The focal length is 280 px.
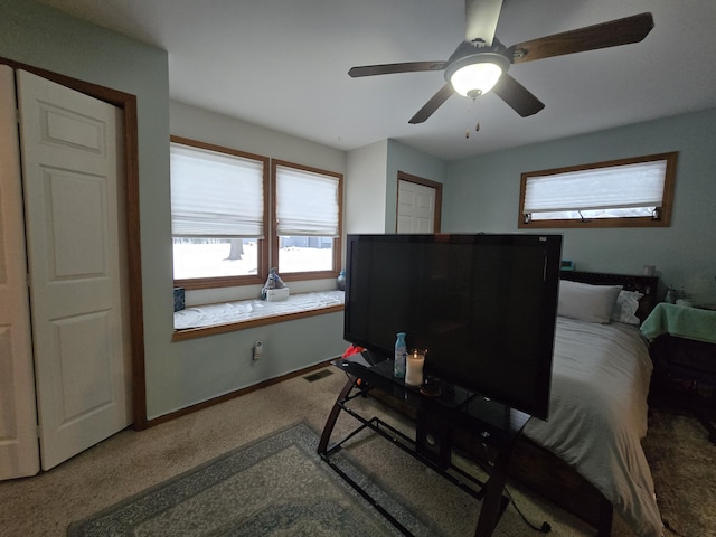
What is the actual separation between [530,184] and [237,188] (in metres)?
3.46

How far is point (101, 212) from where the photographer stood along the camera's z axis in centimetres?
173

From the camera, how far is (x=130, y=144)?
5.90 ft

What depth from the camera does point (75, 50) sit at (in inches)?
63.7

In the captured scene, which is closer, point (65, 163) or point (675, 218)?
point (65, 163)

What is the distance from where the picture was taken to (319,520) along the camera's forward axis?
134 centimetres

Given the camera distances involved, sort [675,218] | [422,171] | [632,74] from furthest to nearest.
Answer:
[422,171] → [675,218] → [632,74]

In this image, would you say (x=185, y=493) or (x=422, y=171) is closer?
(x=185, y=493)

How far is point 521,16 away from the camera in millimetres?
1495

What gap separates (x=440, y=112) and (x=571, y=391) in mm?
2419

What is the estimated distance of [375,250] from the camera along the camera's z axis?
66.1 inches

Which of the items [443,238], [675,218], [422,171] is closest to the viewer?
[443,238]

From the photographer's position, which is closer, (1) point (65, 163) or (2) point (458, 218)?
(1) point (65, 163)

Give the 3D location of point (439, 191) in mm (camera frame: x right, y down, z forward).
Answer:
(1216, -1148, 4238)

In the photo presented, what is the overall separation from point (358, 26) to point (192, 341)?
237 centimetres

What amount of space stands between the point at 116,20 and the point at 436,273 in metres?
2.31

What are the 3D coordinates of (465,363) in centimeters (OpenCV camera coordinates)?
(50, 44, 131)

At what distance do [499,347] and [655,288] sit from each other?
2.65 metres

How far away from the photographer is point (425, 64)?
149 cm

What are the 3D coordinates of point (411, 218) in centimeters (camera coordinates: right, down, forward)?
(73, -69, 390)

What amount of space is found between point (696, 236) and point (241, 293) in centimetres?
442

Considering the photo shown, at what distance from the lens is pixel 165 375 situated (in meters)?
2.03

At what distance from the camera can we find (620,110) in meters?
2.48
